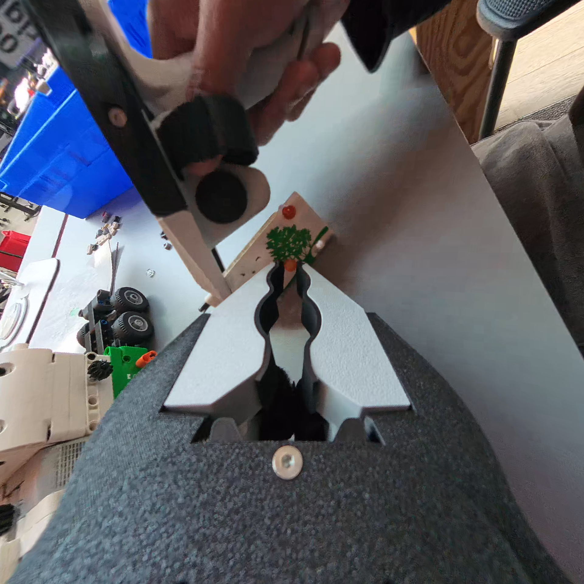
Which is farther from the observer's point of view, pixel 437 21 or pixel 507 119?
pixel 507 119

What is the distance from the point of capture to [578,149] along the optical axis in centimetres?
22.8

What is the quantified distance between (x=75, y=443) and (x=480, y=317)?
224mm

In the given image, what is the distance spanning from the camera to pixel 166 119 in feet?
0.340

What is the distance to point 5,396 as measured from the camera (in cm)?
12.8

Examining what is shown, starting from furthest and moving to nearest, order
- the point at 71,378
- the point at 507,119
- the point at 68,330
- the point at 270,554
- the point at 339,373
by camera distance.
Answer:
1. the point at 507,119
2. the point at 68,330
3. the point at 71,378
4. the point at 339,373
5. the point at 270,554

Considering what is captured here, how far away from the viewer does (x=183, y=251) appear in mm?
126

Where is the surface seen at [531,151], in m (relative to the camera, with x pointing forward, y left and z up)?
(0.253, -0.247, 0.145)

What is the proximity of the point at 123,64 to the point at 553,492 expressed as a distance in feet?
0.763

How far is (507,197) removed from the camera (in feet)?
0.847

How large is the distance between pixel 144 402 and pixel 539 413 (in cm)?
14.4

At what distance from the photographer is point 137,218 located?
324mm

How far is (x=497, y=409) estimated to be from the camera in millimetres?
105

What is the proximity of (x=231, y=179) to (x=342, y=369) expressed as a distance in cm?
10.6

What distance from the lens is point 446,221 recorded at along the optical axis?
0.451ft

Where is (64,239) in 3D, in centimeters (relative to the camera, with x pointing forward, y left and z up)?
(44.0, 40.9, 9.5)

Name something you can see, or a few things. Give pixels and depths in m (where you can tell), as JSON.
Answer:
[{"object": "red stud", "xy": [288, 211], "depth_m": 0.146}, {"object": "small orange round stud", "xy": [290, 265]}, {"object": "wheel assembly", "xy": [127, 316], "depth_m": 0.221}]

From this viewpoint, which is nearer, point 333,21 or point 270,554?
point 270,554
